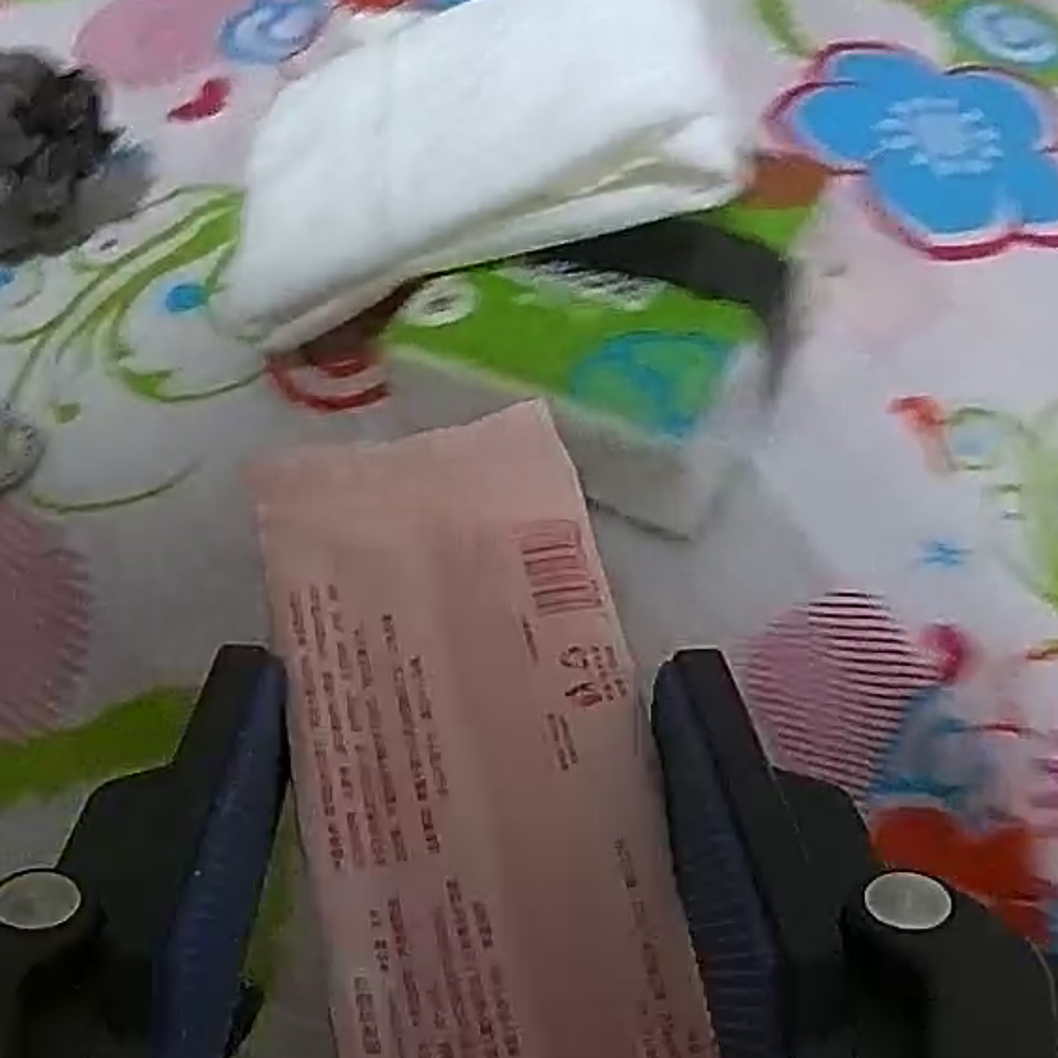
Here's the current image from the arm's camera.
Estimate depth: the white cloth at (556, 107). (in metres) About 0.167 metres.
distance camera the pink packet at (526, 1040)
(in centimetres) About 9.7 centimetres.
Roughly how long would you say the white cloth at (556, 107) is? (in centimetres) About 8.4 centimetres.
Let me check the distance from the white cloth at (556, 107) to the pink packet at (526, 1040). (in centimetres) About 12.5 centimetres.
